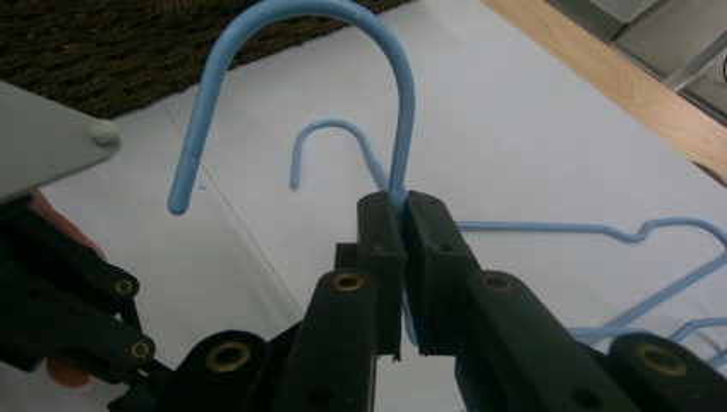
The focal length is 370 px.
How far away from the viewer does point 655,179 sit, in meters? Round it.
0.27 m.
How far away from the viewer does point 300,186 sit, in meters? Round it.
0.24 m.
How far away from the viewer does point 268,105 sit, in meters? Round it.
0.27 m.
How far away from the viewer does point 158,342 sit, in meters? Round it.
0.19 m.
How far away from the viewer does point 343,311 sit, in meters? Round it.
0.06 m.
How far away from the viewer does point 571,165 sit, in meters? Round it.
0.27 m.
